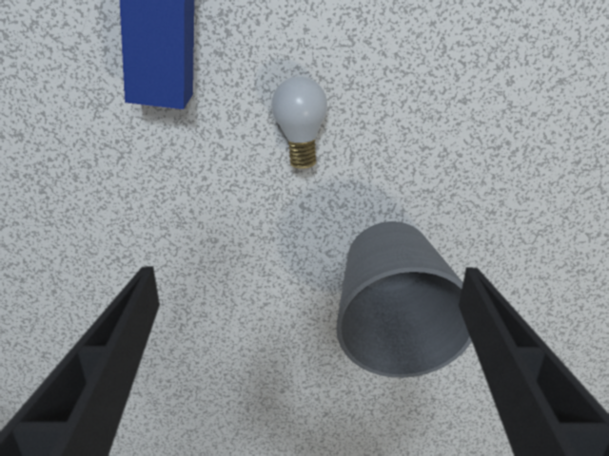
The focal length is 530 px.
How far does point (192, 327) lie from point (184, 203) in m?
0.109

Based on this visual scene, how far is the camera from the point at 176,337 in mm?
418

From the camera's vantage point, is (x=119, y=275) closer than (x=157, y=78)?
No

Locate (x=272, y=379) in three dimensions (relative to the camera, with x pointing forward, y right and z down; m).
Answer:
(0.441, -0.027, 0.127)

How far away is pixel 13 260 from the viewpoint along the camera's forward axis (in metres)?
0.381

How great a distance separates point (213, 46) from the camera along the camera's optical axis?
1.010ft

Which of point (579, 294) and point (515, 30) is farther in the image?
point (579, 294)

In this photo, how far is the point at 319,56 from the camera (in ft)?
1.021

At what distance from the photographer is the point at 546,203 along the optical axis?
361 mm

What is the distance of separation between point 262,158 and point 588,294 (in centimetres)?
26.7

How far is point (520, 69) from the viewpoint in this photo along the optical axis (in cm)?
31.6

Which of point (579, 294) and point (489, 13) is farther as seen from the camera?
point (579, 294)

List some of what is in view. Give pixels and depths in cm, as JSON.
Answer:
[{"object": "bulb", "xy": [300, 117], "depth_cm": 29.6}, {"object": "cup", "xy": [400, 305], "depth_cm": 37.9}, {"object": "block", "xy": [157, 51], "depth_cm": 28.0}]

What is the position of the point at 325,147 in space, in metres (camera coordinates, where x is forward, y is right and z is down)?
(0.339, 0.014, -0.052)

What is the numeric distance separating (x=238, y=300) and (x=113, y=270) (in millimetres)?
94

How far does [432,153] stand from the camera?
0.342 m

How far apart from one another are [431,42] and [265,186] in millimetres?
137

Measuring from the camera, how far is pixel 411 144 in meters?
0.339
